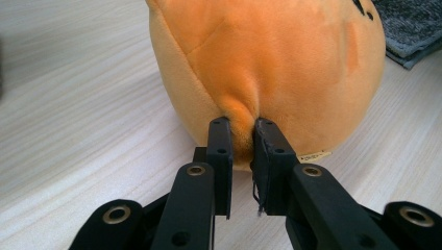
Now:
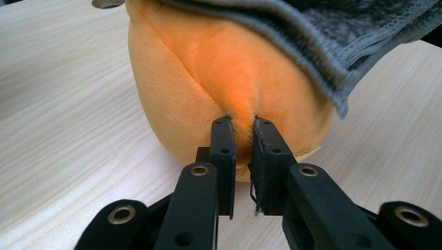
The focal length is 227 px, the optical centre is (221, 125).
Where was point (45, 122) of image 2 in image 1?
[73, 85]
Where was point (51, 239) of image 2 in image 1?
[88, 199]
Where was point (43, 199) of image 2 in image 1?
[76, 160]
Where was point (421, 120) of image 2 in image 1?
out of view
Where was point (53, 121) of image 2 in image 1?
[82, 85]
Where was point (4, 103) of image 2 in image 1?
[30, 65]
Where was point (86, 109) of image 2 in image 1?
[115, 76]
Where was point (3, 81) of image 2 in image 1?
[27, 44]
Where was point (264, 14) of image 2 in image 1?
moved
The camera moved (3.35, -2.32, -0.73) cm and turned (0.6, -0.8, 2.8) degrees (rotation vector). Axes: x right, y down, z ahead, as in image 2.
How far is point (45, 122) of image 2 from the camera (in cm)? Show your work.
Same point in image 1: (73, 85)
Lens distortion: small
Corrected for the turn = (73, 85) rotated by (-0.6, 0.8, -2.8) degrees = (76, 95)
Disparity in x = 76 - 45 = 31 px
Pixels from centre = 76 - 221 = -145 px
Depth = (focal length × move right - pixels from centre × move ahead) / disparity = (227 × 3.35 - (-145) × (-0.73)) / 31 = (760.45 - 105.85) / 31 = 654.6 / 31 = 21.1 cm
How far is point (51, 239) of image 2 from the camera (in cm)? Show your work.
Same point in image 1: (88, 199)
Lens distortion: small
Corrected for the turn = (88, 199) rotated by (-0.6, 0.8, -2.8) degrees = (96, 207)
Disparity in x = 96 - 51 = 45 px
Pixels from centre = 96 - 221 = -125 px
Depth = (focal length × move right - pixels from centre × move ahead) / disparity = (227 × 3.35 - (-125) × (-0.73)) / 45 = (760.45 - 91.25) / 45 = 669.2 / 45 = 14.9 cm
